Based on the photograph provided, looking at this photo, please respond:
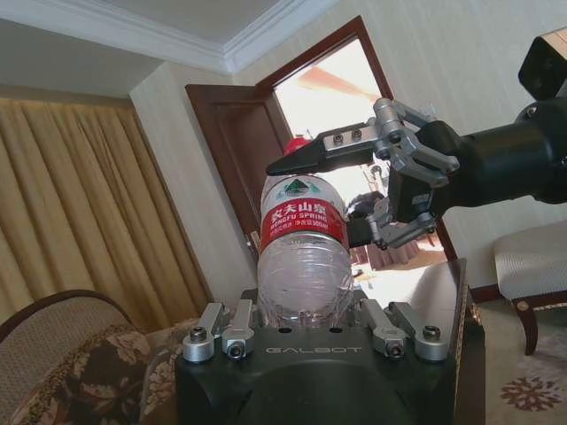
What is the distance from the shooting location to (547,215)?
2.019 m

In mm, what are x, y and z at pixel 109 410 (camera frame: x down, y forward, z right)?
(711, 1268, -644)

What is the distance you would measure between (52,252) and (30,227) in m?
0.190

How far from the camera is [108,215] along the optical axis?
2484 millimetres

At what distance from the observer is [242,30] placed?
2.692 m

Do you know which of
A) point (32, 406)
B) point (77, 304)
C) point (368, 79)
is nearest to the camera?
point (32, 406)

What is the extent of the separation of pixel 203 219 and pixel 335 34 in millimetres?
1566

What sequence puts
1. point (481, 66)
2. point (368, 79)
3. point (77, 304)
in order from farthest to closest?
point (368, 79), point (481, 66), point (77, 304)

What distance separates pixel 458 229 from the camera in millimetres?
2266

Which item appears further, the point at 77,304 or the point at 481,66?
the point at 481,66

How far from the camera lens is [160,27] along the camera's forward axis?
2274 mm

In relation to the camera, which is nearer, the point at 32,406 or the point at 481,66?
the point at 32,406

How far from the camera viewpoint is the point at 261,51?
270.5 centimetres

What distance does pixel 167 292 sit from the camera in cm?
269.0

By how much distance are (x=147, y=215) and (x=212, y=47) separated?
55.69 inches

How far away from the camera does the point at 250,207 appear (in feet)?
7.379

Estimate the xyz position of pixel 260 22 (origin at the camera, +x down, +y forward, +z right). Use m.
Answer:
(-1.474, 2.631, -0.189)

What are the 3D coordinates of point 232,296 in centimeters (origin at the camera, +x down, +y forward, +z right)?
(53.9, 237.0, -35.6)

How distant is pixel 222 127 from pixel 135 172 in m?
0.965

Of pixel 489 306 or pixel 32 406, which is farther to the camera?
pixel 489 306

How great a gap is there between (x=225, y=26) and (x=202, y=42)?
8.55 inches

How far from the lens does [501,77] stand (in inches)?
78.16

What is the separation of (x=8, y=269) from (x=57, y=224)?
0.386 metres
